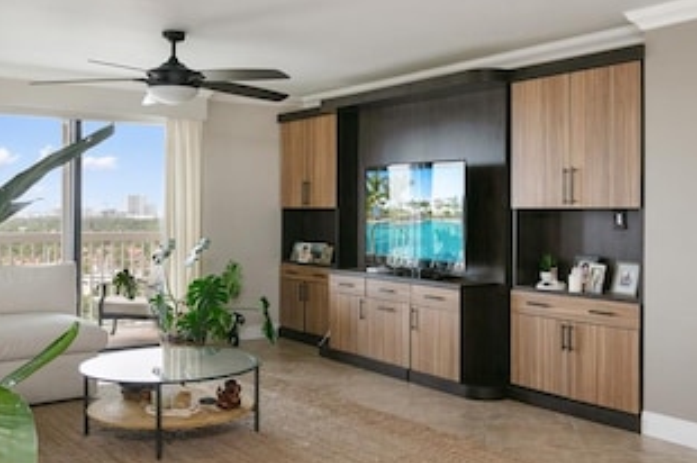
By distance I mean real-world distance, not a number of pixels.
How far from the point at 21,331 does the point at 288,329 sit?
320 cm

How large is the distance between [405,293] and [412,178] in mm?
938

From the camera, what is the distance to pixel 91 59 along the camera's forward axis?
6257 mm

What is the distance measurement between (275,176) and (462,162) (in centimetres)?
291

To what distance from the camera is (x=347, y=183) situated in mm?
7501

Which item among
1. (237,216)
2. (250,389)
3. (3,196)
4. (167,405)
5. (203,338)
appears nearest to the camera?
(3,196)

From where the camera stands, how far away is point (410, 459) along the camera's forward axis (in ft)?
14.0

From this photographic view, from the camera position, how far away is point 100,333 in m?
5.74

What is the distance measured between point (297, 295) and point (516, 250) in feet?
9.58

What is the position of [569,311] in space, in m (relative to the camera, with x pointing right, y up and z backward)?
(1.46, -0.52, -5.18)

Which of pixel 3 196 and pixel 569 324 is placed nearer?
pixel 3 196

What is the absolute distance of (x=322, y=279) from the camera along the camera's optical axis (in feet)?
24.9

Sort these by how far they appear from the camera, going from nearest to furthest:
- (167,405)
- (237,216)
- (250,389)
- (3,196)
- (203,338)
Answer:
1. (3,196)
2. (167,405)
3. (250,389)
4. (203,338)
5. (237,216)

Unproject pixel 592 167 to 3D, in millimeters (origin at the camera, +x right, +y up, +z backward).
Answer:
(1585, 419, -5052)

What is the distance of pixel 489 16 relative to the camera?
4794 mm

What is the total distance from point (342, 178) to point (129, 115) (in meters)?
2.10

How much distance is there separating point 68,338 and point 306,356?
4.93 metres

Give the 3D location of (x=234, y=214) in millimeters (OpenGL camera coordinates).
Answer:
(-1163, 178, -8036)

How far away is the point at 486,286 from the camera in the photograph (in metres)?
5.78

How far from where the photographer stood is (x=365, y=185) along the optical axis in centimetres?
716

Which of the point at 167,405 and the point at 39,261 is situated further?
the point at 39,261

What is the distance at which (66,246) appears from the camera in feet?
24.2

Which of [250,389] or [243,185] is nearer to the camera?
[250,389]
